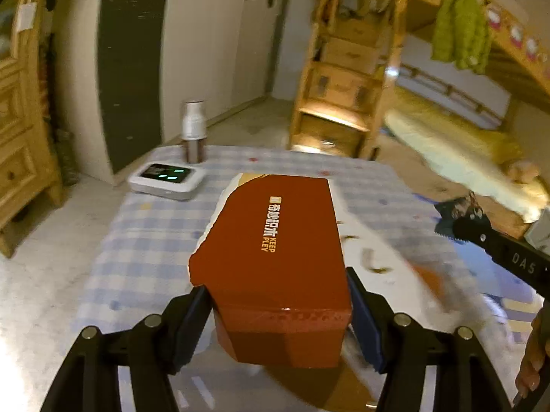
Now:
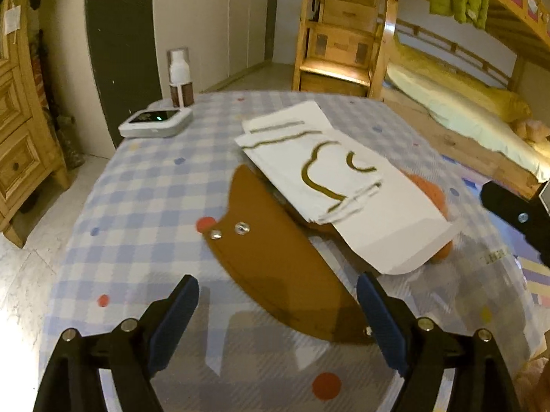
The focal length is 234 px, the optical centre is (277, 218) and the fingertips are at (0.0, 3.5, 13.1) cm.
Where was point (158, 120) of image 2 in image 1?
[172, 180]
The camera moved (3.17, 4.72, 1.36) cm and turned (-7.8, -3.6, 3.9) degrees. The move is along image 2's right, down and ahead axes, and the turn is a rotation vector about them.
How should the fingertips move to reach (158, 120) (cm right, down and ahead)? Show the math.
In image 1: (172, 180)
Lens distortion: too large to triangulate
Depth by eye ≈ 23.9 cm
Right of the camera ≈ -14.4 cm
Down from the camera ≈ -11.9 cm
Offset = (right, down, depth) - fingertips = (-14.4, -11.9, 23.9) - (0.0, 3.5, 13.1) = (-14.4, -15.4, 10.8) cm
Between the fingers? no
